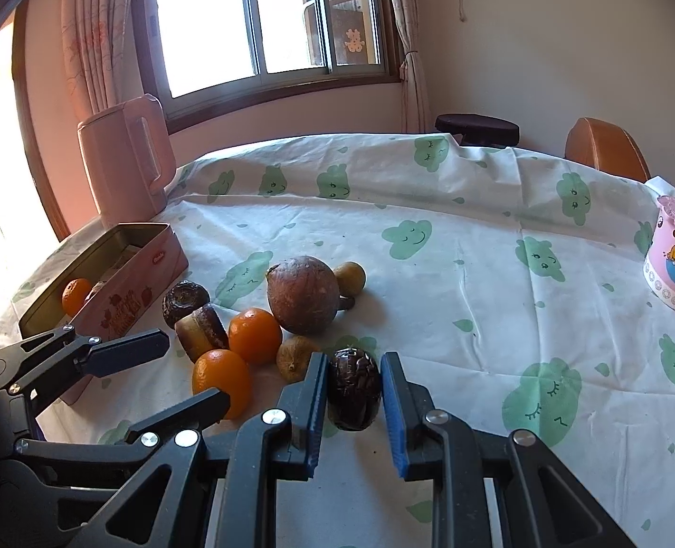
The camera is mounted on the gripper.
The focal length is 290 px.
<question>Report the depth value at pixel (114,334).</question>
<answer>approx. 0.20 m</answer>
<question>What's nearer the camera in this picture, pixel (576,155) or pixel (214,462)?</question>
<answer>pixel (214,462)</answer>
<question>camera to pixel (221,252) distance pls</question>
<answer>approx. 0.29 m</answer>
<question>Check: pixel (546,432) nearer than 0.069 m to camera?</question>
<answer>no</answer>
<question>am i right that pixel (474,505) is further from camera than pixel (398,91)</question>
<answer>no</answer>
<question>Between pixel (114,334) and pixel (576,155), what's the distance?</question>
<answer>approx. 1.78 m</answer>
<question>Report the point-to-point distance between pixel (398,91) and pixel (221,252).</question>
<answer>approx. 2.23 m</answer>
